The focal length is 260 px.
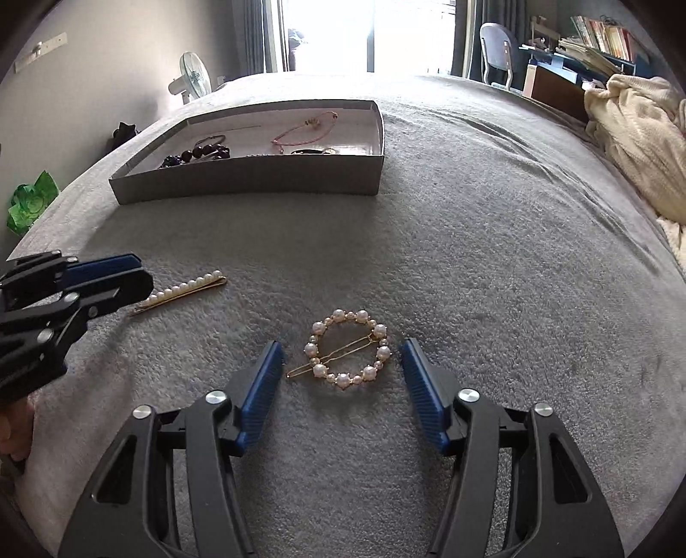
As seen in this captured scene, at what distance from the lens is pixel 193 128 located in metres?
0.316

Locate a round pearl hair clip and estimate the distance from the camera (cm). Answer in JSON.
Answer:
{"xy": [343, 380], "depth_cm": 10.6}

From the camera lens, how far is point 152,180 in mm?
192

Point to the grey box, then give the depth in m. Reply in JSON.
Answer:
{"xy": [248, 180], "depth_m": 0.197}

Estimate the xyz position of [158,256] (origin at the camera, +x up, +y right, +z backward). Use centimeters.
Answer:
(1.8, -13.1, -15.8)

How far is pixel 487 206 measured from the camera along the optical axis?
0.628ft

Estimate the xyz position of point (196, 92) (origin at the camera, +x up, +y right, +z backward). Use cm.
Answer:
(122.3, -92.8, -119.3)

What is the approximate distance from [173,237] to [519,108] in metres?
0.966

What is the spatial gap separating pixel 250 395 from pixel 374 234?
4.90 inches

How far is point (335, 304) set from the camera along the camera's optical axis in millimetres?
135

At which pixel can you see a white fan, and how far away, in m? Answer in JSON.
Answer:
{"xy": [193, 82], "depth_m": 1.121}

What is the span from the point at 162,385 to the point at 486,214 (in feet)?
0.800

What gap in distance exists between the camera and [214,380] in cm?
10.6

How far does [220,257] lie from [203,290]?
2.7 cm

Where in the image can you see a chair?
(493, 47)

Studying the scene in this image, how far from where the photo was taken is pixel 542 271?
5.74 inches

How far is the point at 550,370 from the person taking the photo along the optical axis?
10.3 centimetres

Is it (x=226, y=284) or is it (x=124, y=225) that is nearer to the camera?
(x=226, y=284)

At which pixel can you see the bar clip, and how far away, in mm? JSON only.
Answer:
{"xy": [184, 290], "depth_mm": 138}

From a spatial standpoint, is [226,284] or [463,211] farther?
[463,211]

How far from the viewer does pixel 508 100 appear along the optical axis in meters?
0.601

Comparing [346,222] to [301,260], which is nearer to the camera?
[301,260]
